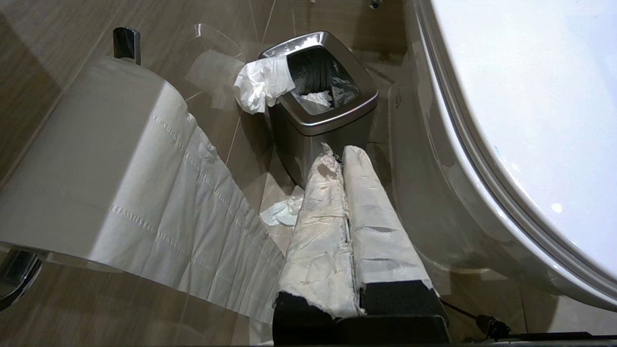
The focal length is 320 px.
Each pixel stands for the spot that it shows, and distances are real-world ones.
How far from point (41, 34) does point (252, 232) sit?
0.746 ft

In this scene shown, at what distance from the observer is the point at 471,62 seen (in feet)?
1.278

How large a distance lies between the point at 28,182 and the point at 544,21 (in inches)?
21.79

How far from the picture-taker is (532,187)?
1.025ft

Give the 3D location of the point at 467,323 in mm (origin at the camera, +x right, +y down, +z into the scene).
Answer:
(320, 302, 629)

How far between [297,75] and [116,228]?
60.6cm

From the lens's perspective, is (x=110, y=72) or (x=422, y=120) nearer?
(x=110, y=72)

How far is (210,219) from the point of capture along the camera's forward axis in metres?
0.245

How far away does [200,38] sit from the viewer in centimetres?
39.2

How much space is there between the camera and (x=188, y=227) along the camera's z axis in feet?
0.696

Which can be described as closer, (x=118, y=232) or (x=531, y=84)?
(x=118, y=232)

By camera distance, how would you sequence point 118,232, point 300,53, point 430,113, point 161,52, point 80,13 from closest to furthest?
point 118,232 < point 80,13 < point 161,52 < point 430,113 < point 300,53

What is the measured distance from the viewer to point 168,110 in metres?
0.177

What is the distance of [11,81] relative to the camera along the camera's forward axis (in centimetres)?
17.7

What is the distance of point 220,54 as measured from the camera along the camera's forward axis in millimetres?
461

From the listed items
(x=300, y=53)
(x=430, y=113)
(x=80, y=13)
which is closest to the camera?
(x=80, y=13)

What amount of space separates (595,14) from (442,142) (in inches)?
10.64

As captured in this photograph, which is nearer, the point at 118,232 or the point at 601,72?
the point at 118,232

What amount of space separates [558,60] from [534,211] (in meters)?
0.213

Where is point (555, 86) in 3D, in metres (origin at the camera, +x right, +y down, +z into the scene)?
(0.288, -0.101, 0.367)

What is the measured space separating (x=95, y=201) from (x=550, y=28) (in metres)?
0.529

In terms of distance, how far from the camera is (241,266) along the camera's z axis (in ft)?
1.033

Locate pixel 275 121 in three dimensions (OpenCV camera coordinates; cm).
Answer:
(-6.5, -10.2, 62.9)
